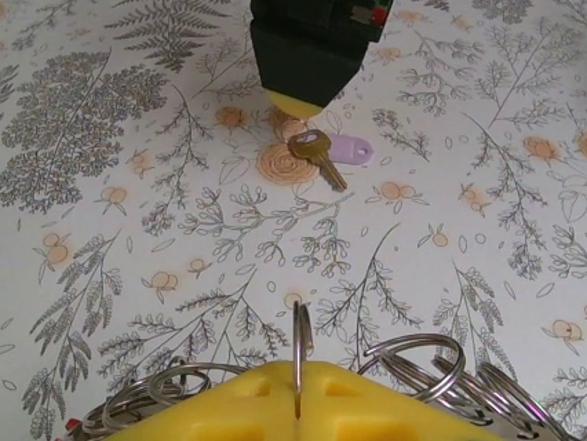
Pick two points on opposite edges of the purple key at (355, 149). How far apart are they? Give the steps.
Physical size ≈ 2.7 cm
Edge pixels: (330, 147), (372, 151)
Apparent size = √((372 - 330)² + (151 - 147)²) = 42 px
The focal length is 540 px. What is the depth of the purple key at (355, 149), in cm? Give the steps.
Distance = focal length × physical size / apparent size = 540 × 2.7 / 42 = 34.7 cm
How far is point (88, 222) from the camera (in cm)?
30.3
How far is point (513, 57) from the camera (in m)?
0.408
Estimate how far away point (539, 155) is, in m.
0.340
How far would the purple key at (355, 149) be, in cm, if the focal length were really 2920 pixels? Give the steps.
Distance = focal length × physical size / apparent size = 2920 × 2.7 / 42 = 187.7 cm
